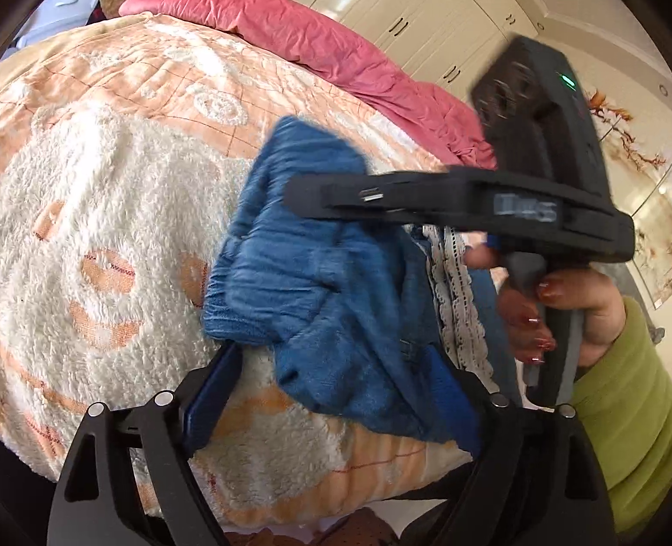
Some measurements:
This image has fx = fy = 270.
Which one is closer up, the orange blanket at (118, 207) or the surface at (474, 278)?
The orange blanket at (118, 207)
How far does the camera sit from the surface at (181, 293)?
4.0 inches
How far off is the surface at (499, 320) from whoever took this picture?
10.9 inches
